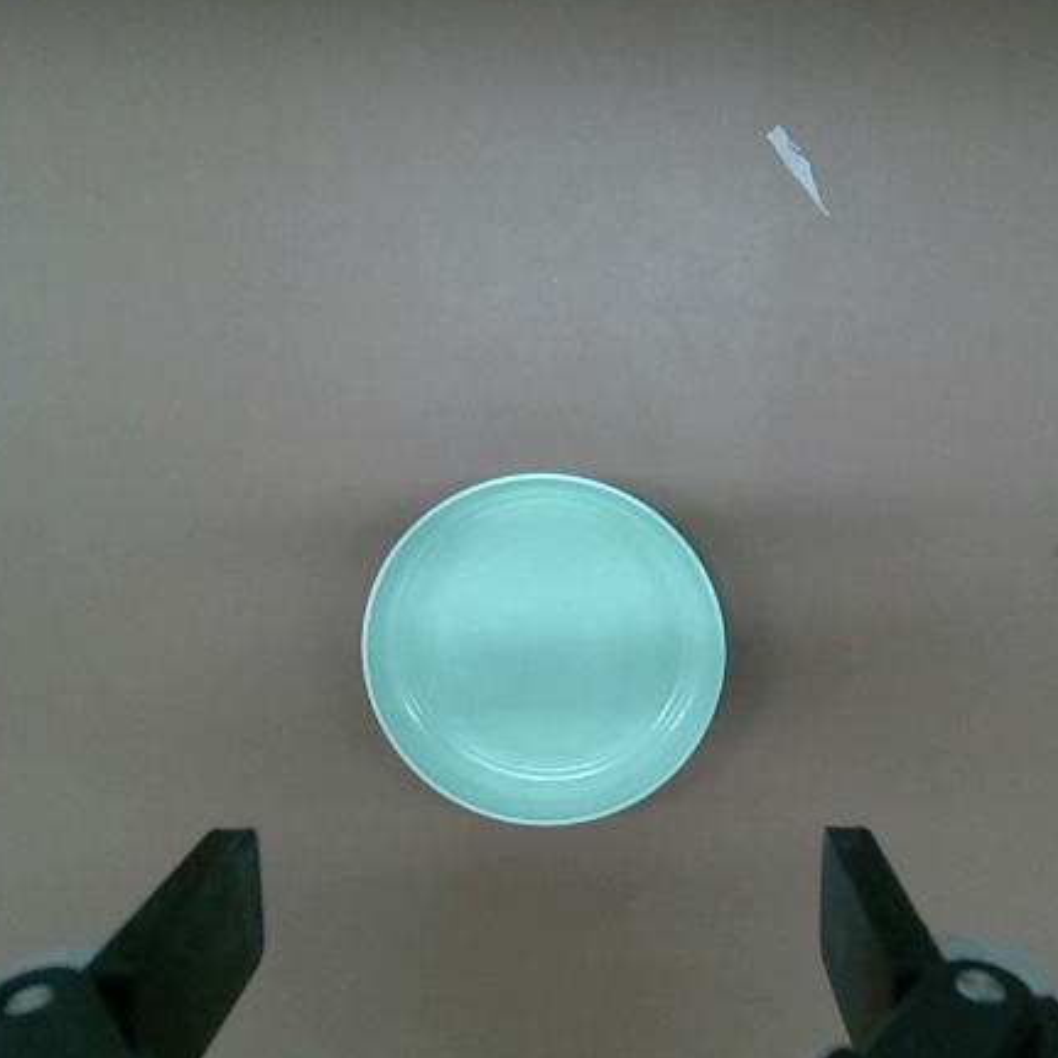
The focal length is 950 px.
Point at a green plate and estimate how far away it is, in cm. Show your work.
Location: (543, 644)
Opposite edges: (364, 649), (725, 649)
Size in pixels = 725 - 364 = 361 px
Actual size ≈ 19.8 cm
Depth = focal length * actual size / size in pixels = 950 * 19.8 / 361 = 52.1 cm
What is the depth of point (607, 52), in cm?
50.2
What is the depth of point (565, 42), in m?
0.502
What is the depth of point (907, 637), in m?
0.540
